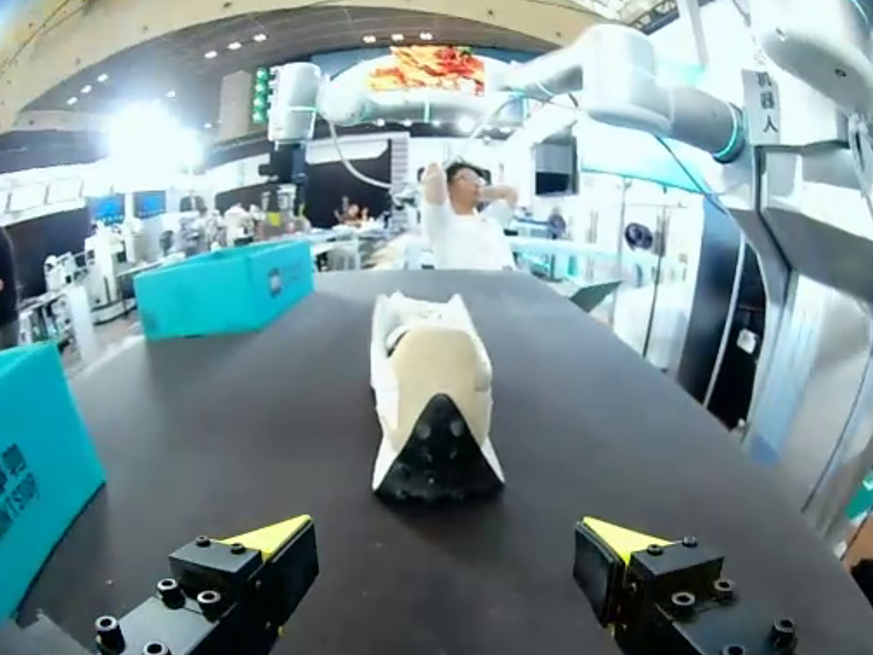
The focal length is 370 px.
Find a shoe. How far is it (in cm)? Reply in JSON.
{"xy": [430, 385], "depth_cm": 21.1}
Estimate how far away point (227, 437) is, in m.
0.305
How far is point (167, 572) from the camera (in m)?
0.162
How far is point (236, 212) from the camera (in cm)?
470.5
